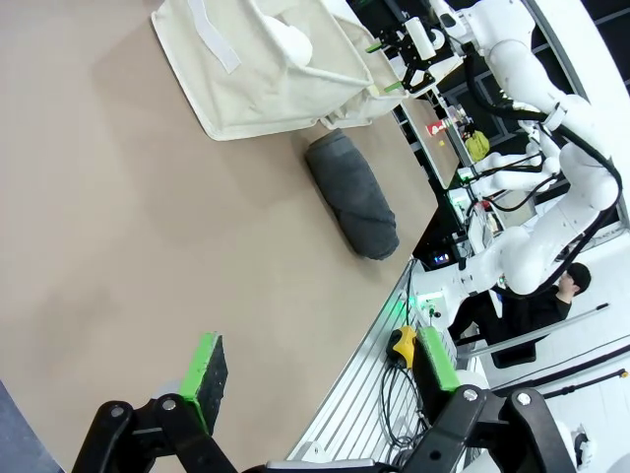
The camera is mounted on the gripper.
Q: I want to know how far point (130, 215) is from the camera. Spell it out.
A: Twenty-eight centimetres.
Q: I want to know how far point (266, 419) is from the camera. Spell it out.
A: Thirty-one centimetres.
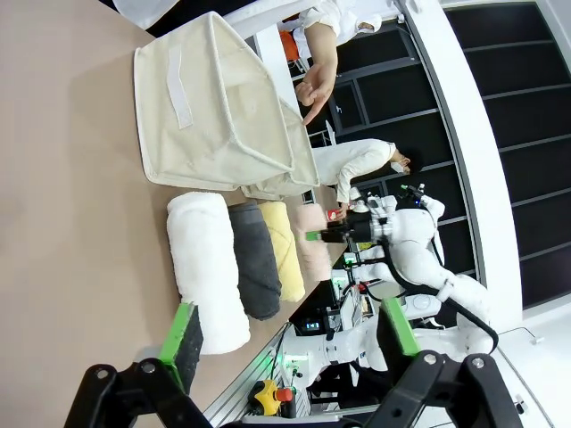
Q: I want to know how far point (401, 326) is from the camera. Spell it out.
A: Twelve centimetres.
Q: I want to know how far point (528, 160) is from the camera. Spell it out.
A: Three hundred twenty centimetres.
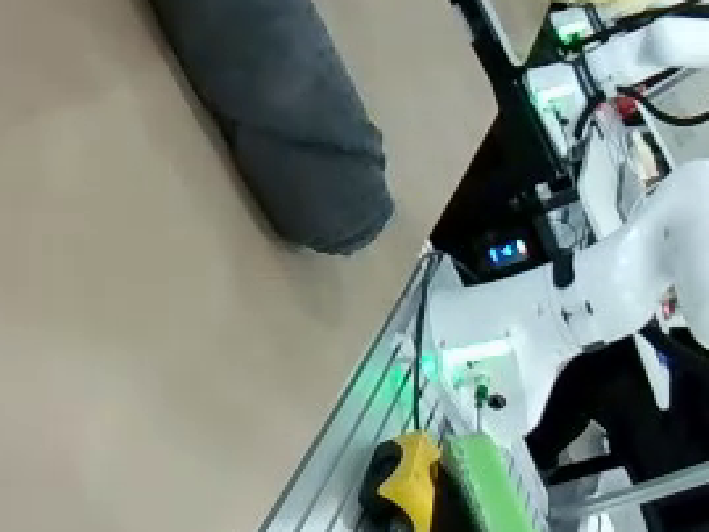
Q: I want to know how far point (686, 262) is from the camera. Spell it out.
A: Ninety-seven centimetres.
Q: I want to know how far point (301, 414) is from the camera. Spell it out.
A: Fifty-three centimetres.
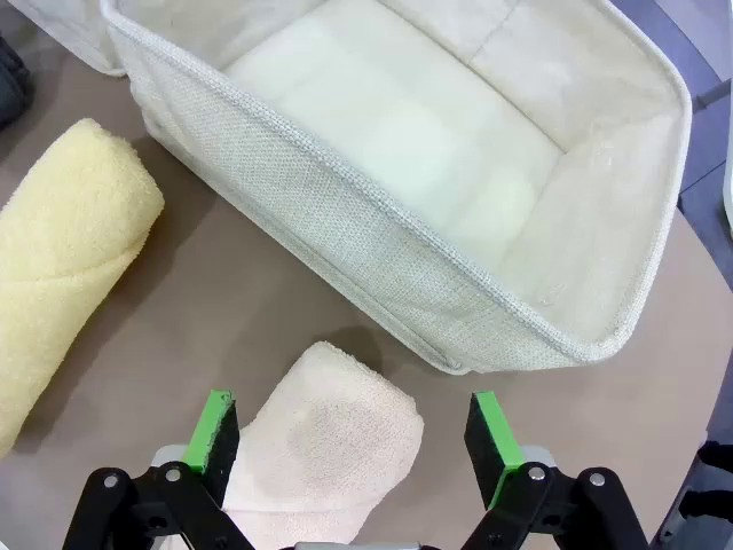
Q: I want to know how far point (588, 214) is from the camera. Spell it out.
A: Twenty-two centimetres.
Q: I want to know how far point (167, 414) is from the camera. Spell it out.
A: Twenty-two centimetres.
